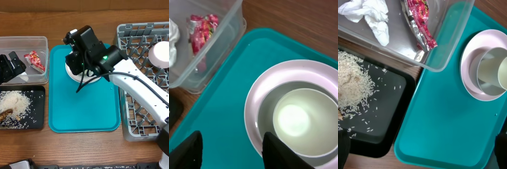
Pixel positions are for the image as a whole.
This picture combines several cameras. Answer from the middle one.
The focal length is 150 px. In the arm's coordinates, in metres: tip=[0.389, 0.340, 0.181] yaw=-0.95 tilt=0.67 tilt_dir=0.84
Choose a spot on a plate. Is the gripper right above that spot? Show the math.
Plate: pixel (254, 101)
Where the gripper would land: (249, 126)
Error right in the picture ≈ 0.009 m
Error up in the picture ≈ 0.044 m
Picture right, in the arm's axes = (cos(yaw), sin(yaw)) = (cos(-0.95), sin(-0.95)) = (0.582, -0.813)
Picture up, in the arm's axes = (-sin(yaw), cos(yaw)) = (0.813, 0.582)
Move = error right × picture right + error up × picture up = 0.009 × (0.582, -0.813) + 0.044 × (0.813, 0.582) = (0.041, 0.018) m
Goal = tip + move = (0.389, 0.340) + (0.041, 0.018) = (0.430, 0.358) m
Distance to move = √(0.041² + 0.018²) = 0.045 m
Lined up (within 0.02 m)? 0.045 ≥ 0.02, so no
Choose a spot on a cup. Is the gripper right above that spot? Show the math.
Cup: pixel (308, 120)
Where the gripper would land: (249, 126)
Error right in the picture ≈ 0.099 m
Error up in the picture ≈ 0.011 m
Picture right, in the arm's axes = (cos(yaw), sin(yaw)) = (cos(-0.95), sin(-0.95)) = (0.582, -0.813)
Picture up, in the arm's axes = (-sin(yaw), cos(yaw)) = (0.813, 0.582)
Move = error right × picture right + error up × picture up = 0.099 × (0.582, -0.813) + 0.011 × (0.813, 0.582) = (0.067, -0.074) m
Goal = tip + move = (0.389, 0.340) + (0.067, -0.074) = (0.456, 0.266) m
Distance to move = √(0.067² + (-0.074)²) = 0.100 m
Lined up (within 0.02 m)? 0.100 ≥ 0.02, so no
